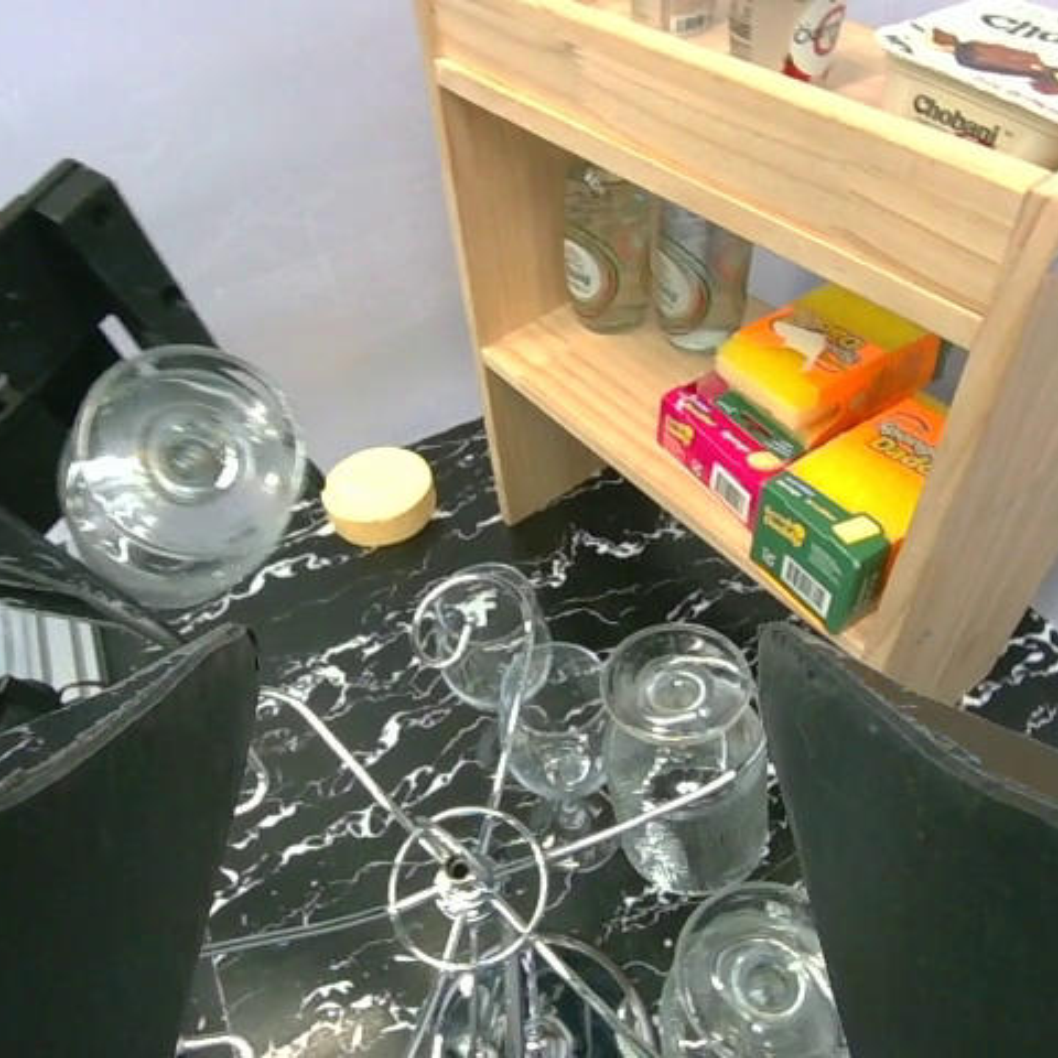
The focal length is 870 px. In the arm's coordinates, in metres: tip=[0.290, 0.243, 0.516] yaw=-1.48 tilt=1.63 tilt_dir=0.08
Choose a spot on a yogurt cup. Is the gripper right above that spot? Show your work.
Yogurt cup: pixel (1019, 76)
Spot straight below the gripper: below the image
Error right in the image ≈ 0.202 m
Error up in the image ≈ 0.278 m
Image right, in the arm's axes = (cos(yaw), sin(yaw)) = (cos(-1.48), sin(-1.48)) = (0.091, -0.996)
Image up, in the arm's axes = (-sin(yaw), cos(yaw)) = (0.996, 0.091)
Move = error right × image right + error up × image up = 0.202 × (0.091, -0.996) + 0.278 × (0.996, 0.091) = (0.295, -0.176) m
Target = tip + move = (0.290, 0.243) + (0.295, -0.176) = (0.585, 0.067) m
Length of the move = √(0.295² + (-0.176)²) = 0.344 m
Lined up (within 0.02 m)? 0.344 ≥ 0.02, so no
